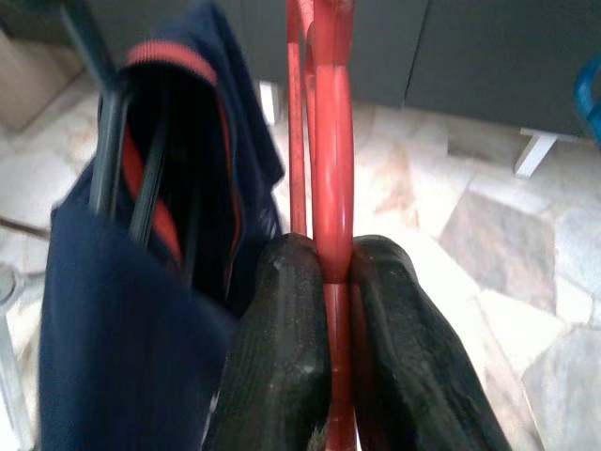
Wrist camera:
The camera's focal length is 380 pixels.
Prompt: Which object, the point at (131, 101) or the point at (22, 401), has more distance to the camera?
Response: The point at (22, 401)

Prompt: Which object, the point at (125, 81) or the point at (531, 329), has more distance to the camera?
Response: The point at (531, 329)

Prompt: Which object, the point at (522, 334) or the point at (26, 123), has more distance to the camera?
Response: The point at (26, 123)

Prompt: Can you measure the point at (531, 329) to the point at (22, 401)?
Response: 38.3 inches

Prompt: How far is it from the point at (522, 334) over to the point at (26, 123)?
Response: 57.2 inches

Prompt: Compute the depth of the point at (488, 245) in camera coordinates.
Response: 35.6 inches

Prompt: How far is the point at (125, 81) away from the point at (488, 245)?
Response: 36.2 inches

